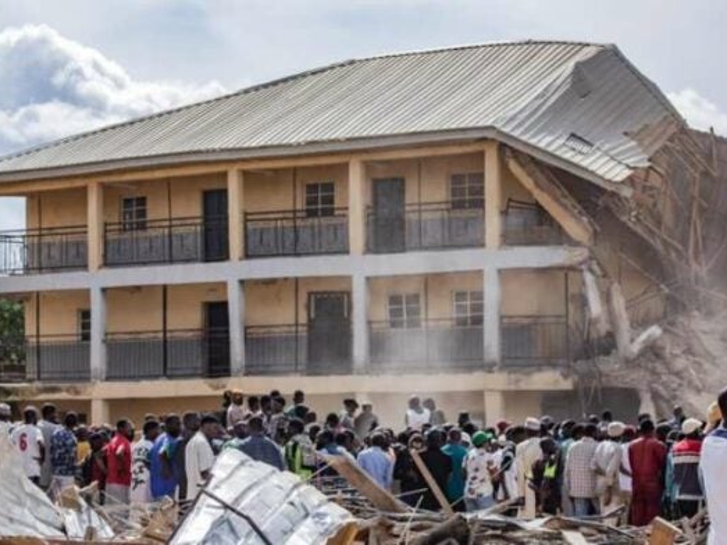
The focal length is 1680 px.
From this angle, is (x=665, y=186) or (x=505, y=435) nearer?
(x=505, y=435)

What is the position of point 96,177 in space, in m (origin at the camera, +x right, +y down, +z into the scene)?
(-6.17, -2.20, 39.01)

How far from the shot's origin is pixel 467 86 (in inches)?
1463

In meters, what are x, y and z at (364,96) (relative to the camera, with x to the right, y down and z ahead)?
(0.03, -4.03, 38.54)

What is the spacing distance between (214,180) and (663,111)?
1025 centimetres

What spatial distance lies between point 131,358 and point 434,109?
30.7ft

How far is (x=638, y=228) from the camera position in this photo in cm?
3348

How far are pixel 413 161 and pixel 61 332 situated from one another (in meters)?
10.8

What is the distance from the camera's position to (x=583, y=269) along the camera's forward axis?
32.8 metres

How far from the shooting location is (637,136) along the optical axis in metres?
35.1

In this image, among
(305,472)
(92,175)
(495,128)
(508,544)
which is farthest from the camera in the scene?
(92,175)

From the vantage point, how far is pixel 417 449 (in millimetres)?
18774

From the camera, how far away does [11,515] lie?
14446 millimetres

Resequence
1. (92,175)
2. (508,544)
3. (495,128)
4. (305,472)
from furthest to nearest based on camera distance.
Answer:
(92,175), (495,128), (305,472), (508,544)

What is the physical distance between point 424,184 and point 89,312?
9.89 m

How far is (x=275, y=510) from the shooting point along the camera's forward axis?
10314 mm

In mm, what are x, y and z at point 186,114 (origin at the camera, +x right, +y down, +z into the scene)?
(-4408, -3940, 42104)

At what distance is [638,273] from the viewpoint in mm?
35166

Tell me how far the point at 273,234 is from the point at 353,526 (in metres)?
27.3

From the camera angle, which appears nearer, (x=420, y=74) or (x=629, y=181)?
(x=629, y=181)

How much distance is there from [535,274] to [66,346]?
12040mm

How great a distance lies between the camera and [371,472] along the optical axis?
1813cm
